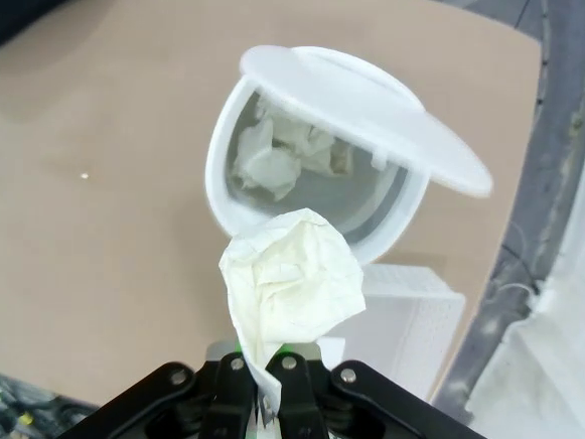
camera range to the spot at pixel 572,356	1035 mm
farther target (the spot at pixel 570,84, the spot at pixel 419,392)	the spot at pixel 570,84
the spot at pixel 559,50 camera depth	1051 mm
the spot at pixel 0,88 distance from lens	308 mm
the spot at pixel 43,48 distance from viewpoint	299 mm
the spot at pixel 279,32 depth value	307 mm
